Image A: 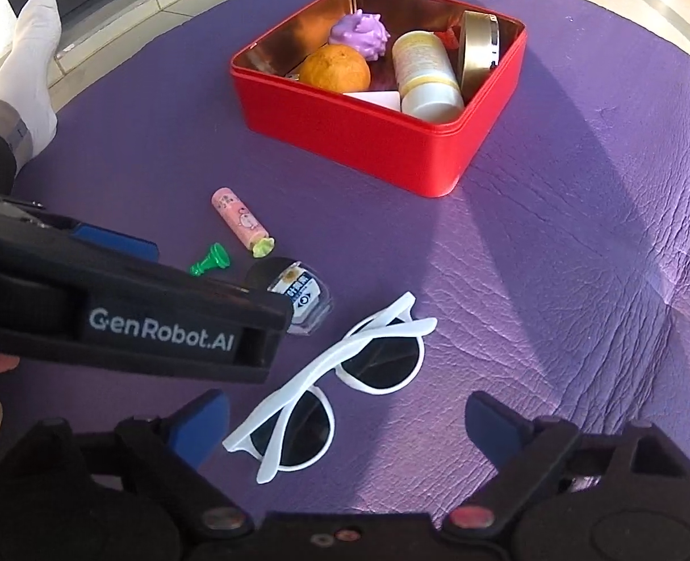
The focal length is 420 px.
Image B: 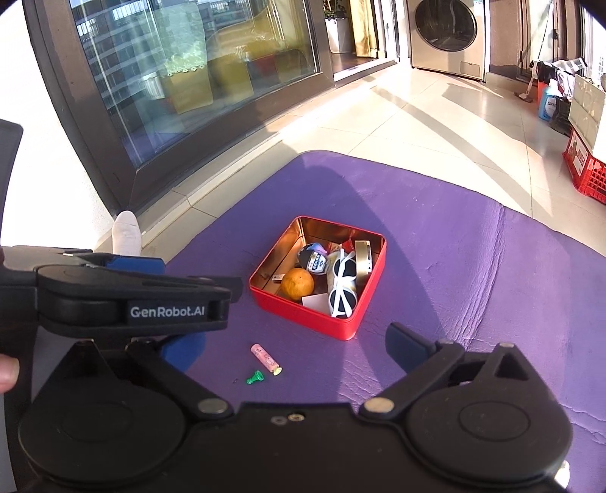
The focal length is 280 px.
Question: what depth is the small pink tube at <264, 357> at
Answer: roughly 0.413 m

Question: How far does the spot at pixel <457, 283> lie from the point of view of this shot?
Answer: roughly 0.452 m

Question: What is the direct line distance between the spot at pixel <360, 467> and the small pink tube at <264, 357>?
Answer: roughly 0.395 m

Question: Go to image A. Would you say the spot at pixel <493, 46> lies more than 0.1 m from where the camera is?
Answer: yep

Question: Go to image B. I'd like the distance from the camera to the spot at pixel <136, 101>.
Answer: roughly 0.648 m

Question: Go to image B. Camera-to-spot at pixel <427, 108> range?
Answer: roughly 1.091 m

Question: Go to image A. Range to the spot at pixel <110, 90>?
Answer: roughly 0.404 m

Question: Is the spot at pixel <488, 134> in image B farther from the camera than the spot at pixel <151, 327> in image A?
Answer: yep

